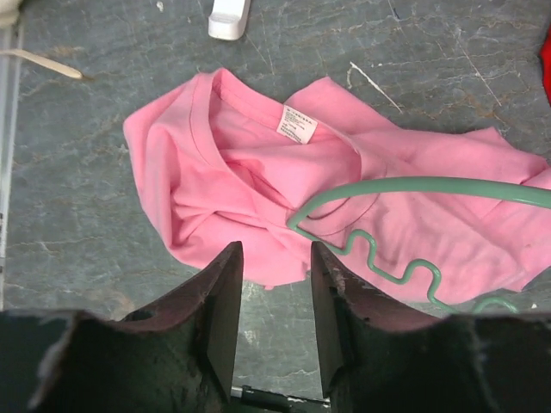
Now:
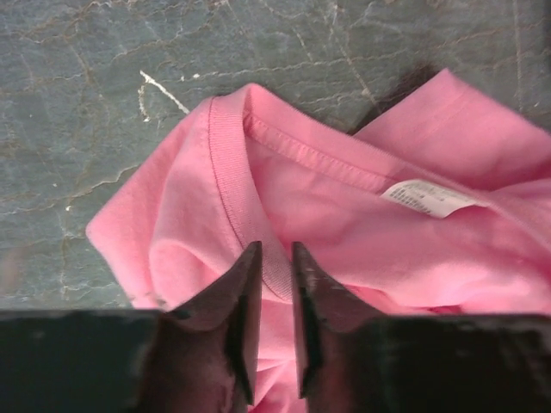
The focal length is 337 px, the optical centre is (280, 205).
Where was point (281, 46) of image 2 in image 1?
[428, 49]
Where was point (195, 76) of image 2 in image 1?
[379, 64]
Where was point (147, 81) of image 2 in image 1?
[353, 67]
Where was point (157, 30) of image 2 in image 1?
[362, 42]
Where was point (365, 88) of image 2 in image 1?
[477, 72]
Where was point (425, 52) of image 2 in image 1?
[514, 52]
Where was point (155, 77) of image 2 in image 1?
[357, 64]
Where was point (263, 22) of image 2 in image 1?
[419, 38]
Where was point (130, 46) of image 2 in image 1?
[346, 49]
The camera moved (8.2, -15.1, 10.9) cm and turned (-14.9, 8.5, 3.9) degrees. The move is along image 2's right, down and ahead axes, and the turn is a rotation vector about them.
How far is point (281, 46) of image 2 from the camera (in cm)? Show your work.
Match in image 1: (428, 49)
Lens distortion: small
Corrected for the turn = (428, 49) rotated by (14.9, -8.5, -3.9) degrees = (377, -72)
Parallax in y = -72 − 46 = -118 px
Pixels from centre = -72 − 205 = -277 px
Depth = (focal length × move down − pixels from centre × move ahead) ÷ parallax = (337 × (-15.1) − (-277) × 10.9) ÷ (-118) = (-5088.7 − (-3019.3)) ÷ (-118) = -2069.4 ÷ (-118) = 17.5 cm
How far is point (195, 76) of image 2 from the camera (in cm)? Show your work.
Match in image 1: (379, 64)
Lens distortion: small
Corrected for the turn = (379, 64) rotated by (14.9, -8.5, -3.9) degrees = (324, -53)
Parallax in x = 324 − 195 = 129 px
Pixels from centre = 324 − 280 = 44 px
Depth = (focal length × move right − pixels from centre × move ahead) ÷ parallax = (337 × 8.2 − 44 × 10.9) ÷ 129 = (2763.4 − 479.6) ÷ 129 = 2283.8 ÷ 129 = 17.7 cm
